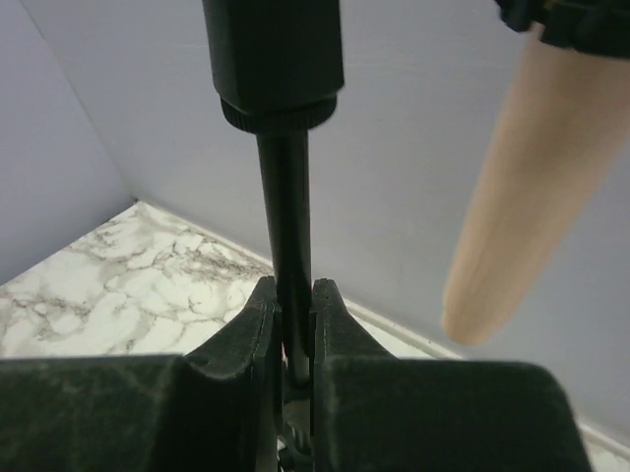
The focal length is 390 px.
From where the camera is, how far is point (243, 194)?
0.417m

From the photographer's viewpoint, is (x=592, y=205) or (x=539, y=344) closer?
(x=592, y=205)

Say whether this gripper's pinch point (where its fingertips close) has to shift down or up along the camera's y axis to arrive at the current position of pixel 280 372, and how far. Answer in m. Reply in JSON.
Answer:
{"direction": "down", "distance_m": 0.020}

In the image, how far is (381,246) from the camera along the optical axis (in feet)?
1.039

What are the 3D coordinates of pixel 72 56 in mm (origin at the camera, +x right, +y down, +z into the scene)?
(-312, -231, 485)

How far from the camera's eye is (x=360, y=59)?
0.733 ft

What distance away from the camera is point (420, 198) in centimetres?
25.9

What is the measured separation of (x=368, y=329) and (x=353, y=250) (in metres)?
0.077

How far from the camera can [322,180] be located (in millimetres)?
315

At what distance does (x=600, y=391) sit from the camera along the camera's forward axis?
0.834 ft

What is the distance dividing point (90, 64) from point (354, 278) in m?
0.412

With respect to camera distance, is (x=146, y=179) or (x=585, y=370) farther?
(x=146, y=179)

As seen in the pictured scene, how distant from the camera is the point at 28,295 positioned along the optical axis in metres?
0.483

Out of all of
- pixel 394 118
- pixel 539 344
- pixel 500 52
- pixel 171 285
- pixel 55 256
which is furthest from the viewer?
pixel 55 256

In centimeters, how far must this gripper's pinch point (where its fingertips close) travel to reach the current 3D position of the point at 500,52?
13.9

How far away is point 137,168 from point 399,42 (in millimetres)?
486

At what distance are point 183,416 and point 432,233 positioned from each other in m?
0.249

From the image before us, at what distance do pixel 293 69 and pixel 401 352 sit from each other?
12.37 inches

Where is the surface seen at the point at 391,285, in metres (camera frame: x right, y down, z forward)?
(0.065, 0.042, 0.339)

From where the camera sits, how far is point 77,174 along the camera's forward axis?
23.00 inches

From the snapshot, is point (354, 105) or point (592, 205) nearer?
point (592, 205)

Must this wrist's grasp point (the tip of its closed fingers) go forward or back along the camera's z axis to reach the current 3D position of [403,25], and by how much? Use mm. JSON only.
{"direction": "forward", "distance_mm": 46}

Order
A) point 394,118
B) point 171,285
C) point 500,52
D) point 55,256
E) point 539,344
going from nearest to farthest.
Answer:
point 500,52, point 394,118, point 539,344, point 171,285, point 55,256

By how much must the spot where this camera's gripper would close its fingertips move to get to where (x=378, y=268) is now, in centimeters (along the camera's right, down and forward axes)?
(5.9, 0.7, 18.8)

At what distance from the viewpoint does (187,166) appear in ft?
1.522

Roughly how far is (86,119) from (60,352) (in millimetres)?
352

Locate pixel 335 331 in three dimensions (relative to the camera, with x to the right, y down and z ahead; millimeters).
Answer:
(4, 22, 91)
